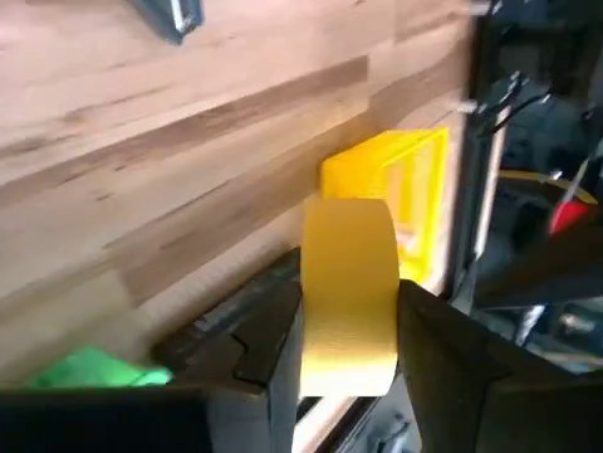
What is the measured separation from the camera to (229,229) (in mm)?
256

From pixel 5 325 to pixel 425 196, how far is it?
31.9 centimetres

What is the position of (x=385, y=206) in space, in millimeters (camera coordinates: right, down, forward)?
(24, -5, 114)

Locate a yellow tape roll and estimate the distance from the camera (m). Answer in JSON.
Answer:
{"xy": [347, 296], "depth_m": 0.099}

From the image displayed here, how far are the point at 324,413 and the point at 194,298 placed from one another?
277 millimetres

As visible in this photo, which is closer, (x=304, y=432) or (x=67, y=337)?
(x=67, y=337)

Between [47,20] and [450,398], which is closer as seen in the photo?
[450,398]

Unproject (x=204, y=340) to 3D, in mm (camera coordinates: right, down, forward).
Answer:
(-54, 64, 229)

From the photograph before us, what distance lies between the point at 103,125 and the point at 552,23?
1.478 feet

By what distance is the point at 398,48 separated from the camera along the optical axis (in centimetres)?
34.1

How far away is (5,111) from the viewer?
0.151 m

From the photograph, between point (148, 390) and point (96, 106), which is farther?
point (96, 106)

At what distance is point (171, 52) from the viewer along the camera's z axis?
0.192 m

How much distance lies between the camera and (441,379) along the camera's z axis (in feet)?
0.238

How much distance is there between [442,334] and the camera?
0.241 feet

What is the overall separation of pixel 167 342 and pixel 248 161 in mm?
117

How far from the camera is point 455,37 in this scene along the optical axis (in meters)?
0.415

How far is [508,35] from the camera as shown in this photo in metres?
0.441
